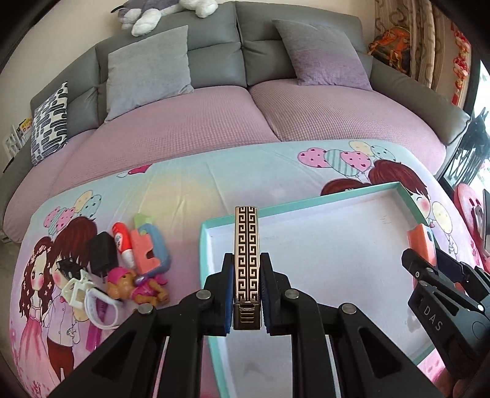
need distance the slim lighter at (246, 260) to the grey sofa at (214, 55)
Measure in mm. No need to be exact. 905
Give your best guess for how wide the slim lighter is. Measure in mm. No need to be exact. 14
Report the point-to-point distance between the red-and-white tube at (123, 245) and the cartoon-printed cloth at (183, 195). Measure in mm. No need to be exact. 114
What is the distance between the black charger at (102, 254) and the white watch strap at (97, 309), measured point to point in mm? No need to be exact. 76
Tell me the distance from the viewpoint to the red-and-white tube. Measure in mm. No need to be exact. 207
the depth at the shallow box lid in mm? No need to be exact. 217
